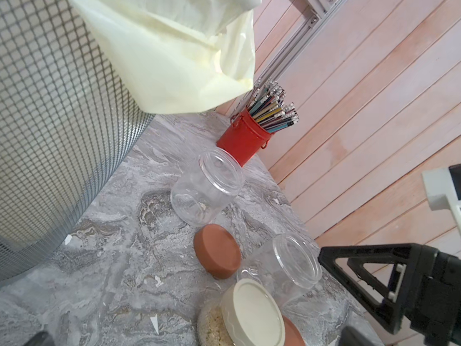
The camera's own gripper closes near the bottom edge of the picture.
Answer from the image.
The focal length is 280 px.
Moving straight along its axis, the tool tip reaches the level of the oatmeal after 14.0 cm.
Relative to my fingers, the closed jar is on my right.
Projected onto the approach axis, the distance from the fingertips to the closed jar comes to 13.0 cm.
The oatmeal lies to the gripper's right.
